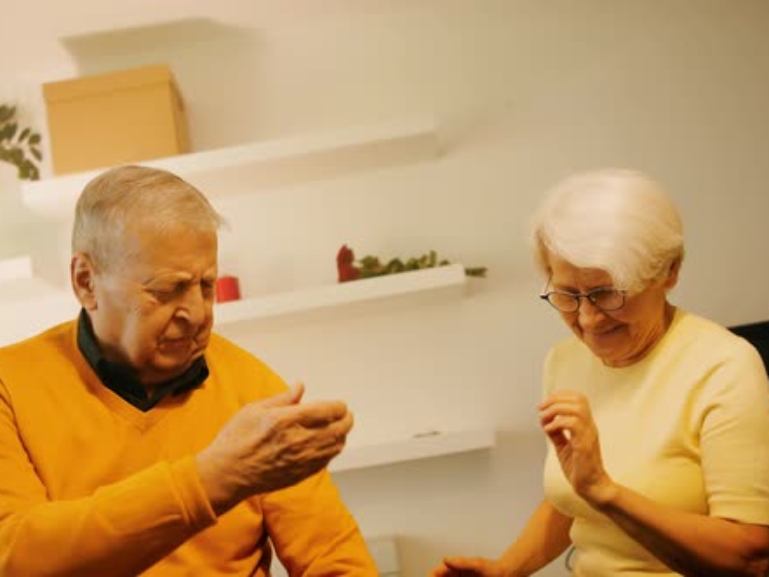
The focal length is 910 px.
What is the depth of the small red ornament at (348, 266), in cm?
254.3
